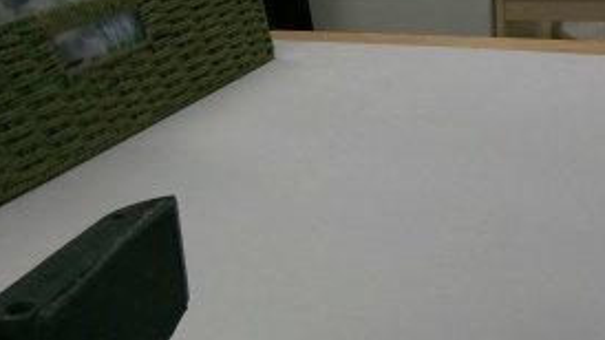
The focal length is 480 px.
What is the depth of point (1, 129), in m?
0.359
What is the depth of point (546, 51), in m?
0.459
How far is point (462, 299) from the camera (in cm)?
21.9
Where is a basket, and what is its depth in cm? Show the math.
Position in the image: (14, 115)
Edge pixels: (35, 14), (103, 151)
Span in pixels = √((103 − 35)² + (151 − 14)²) = 153 px
Physical span ≈ 11.7 cm
Distance = focal length × physical span / span in pixels = 480 × 11.7 / 153 = 36.7 cm
